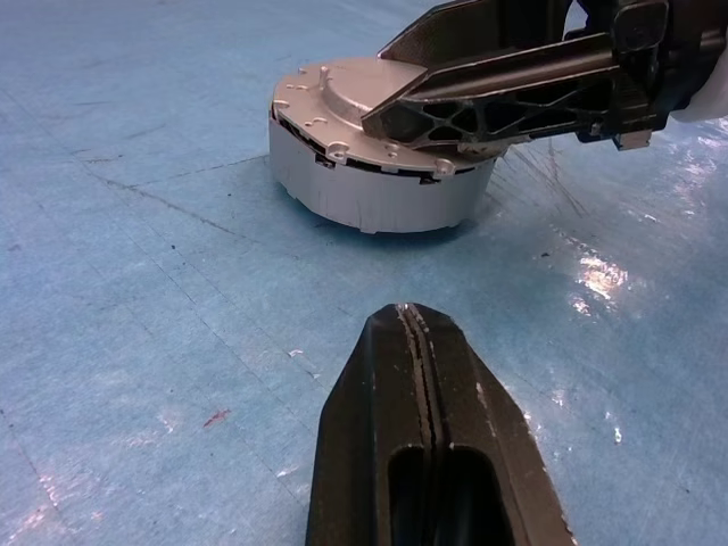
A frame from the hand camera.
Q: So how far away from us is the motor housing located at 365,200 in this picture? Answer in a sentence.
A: It's about 158 mm away.
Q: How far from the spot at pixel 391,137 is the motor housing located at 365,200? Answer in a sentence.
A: They're about 23 mm apart.
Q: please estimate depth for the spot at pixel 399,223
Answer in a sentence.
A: Its depth is about 163 mm.
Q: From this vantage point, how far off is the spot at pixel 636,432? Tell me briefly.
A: 130 mm, roughly.
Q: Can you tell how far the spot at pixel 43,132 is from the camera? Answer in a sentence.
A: The camera is 208 mm from the spot at pixel 43,132.
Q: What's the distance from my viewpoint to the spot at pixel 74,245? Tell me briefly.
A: Looks like 157 mm.
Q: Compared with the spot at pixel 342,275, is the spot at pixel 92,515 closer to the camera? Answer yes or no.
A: yes
